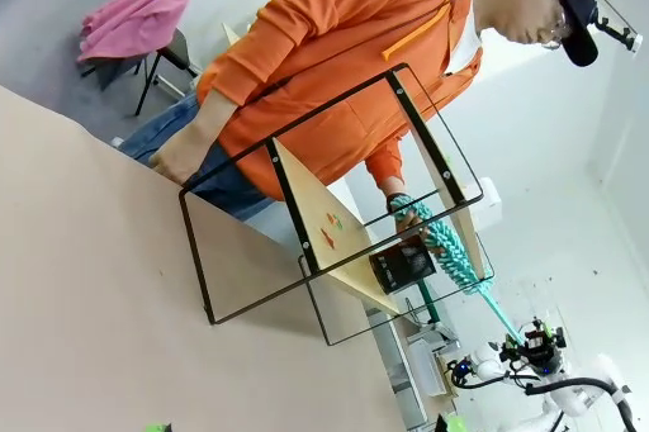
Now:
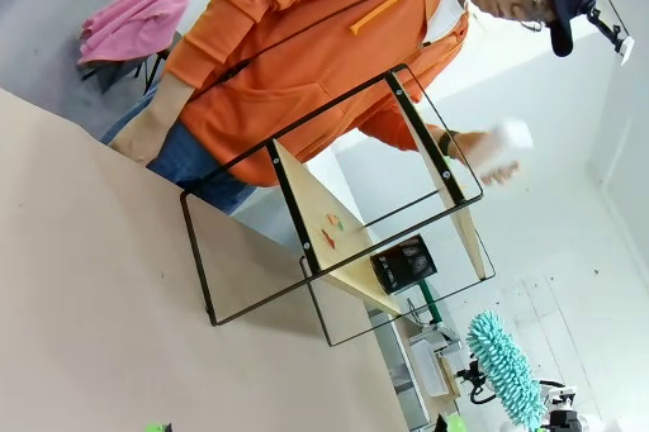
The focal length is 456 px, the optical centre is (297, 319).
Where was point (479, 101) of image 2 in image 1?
[479, 102]
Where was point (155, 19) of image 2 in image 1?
[155, 16]
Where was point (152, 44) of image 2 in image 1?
[152, 42]
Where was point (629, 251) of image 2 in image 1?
[628, 252]
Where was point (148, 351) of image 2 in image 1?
[147, 351]
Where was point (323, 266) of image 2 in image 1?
[322, 266]
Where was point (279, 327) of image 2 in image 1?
[278, 327]
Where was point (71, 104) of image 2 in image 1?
[71, 101]
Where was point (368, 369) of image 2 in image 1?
[366, 369]
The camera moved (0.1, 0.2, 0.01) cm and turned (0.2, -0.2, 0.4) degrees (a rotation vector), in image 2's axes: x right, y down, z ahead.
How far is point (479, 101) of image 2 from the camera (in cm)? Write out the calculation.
In image 1: (479, 102)
Lens distortion: too large to triangulate
Depth ≈ 263.0 cm
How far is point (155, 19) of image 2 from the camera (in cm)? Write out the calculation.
In image 1: (155, 16)
Lens distortion: too large to triangulate
Depth ≈ 172.8 cm
